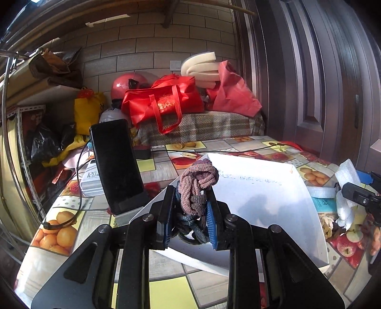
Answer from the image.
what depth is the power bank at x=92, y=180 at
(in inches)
10.5 inches

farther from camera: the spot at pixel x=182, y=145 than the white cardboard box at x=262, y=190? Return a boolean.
true

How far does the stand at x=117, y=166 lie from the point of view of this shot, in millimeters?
229 millimeters

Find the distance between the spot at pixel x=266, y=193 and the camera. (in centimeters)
27.7 centimeters

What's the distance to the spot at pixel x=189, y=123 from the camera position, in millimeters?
737 millimeters

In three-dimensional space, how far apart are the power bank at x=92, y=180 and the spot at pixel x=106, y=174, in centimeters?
9.1 centimeters

